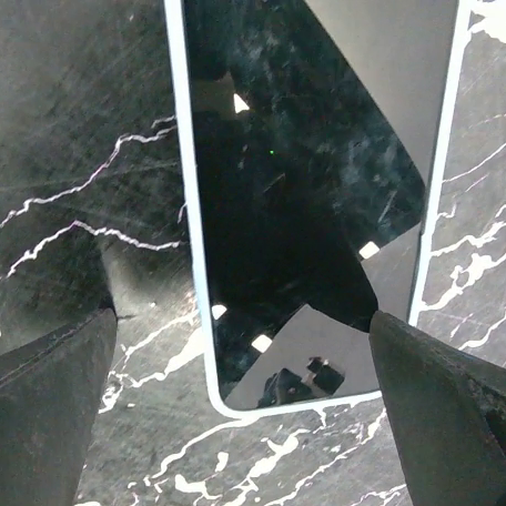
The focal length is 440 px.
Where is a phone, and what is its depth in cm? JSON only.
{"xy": [315, 104], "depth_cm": 11.7}
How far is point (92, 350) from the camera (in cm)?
13.0
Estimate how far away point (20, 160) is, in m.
0.124
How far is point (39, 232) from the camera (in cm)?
13.4
